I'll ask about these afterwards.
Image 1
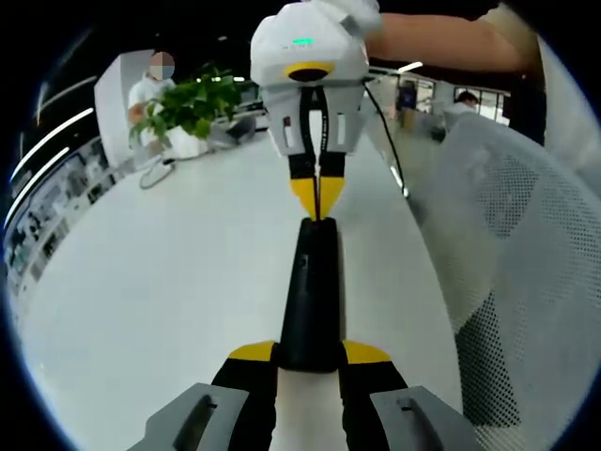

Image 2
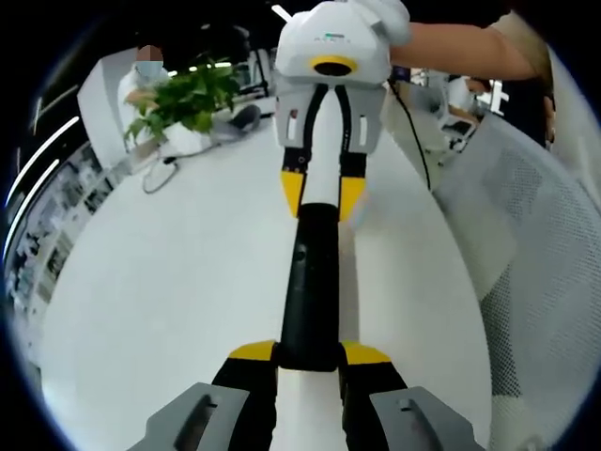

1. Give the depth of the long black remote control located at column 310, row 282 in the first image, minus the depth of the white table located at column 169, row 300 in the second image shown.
-42 millimeters
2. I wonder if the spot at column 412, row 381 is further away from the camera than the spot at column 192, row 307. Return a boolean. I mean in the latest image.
False
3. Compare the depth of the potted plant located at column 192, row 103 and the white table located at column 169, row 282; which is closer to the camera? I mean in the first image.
The white table
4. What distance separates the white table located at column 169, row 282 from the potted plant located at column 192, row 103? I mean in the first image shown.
Approximately 499 millimeters
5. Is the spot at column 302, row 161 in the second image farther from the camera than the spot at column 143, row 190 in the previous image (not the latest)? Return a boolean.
False
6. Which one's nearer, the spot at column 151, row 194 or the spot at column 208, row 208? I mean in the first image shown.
The spot at column 208, row 208
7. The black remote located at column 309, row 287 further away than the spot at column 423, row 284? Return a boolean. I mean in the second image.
False
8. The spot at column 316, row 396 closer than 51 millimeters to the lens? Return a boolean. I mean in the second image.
False
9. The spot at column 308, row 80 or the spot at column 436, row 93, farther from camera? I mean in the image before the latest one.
The spot at column 436, row 93
